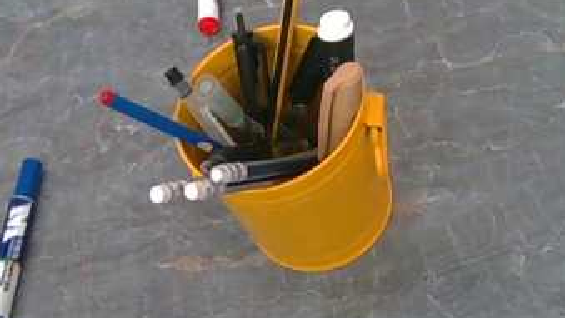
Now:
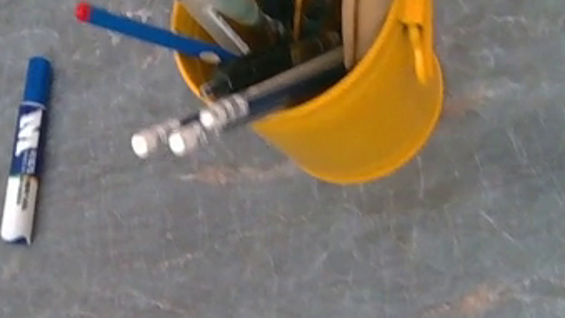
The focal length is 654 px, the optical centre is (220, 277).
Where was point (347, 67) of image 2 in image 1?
[320, 158]
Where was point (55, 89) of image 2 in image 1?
[44, 187]
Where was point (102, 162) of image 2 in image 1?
[84, 252]
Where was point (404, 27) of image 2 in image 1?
[367, 128]
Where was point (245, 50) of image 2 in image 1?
[233, 144]
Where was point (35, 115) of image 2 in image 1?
[25, 207]
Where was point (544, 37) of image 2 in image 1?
[472, 157]
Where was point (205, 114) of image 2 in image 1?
[215, 171]
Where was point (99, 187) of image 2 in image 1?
[80, 274]
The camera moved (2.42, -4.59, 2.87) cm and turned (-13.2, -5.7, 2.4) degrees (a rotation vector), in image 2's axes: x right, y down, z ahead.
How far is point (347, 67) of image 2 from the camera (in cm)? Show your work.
Match in image 1: (320, 158)
Lens distortion: small
Corrected for the turn = (320, 158) rotated by (13.2, 5.7, -2.4) degrees = (389, -18)
Disparity in y = -18 − 67 = -85 px
Pixels from centre = -18 − 277 = -295 px
Depth = (focal length × move down − pixels from centre × move ahead) / disparity = (654 × (-4.59) − (-295) × 2.87) / (-85) = (-3001.86 − (-846.65)) / (-85) = -2155.21 / (-85) = 25.4 cm
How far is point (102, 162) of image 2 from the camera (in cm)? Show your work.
Match in image 1: (84, 252)
Lens distortion: small
Corrected for the turn = (84, 252) rotated by (13.2, 5.7, -2.4) degrees = (143, 103)
Disparity in y = 103 − 162 = -59 px
Pixels from centre = 103 − 277 = -174 px
Depth = (focal length × move down − pixels from centre × move ahead) / disparity = (654 × (-4.59) − (-174) × 2.87) / (-59) = (-3001.86 − (-499.38)) / (-59) = -2502.48 / (-59) = 42.4 cm
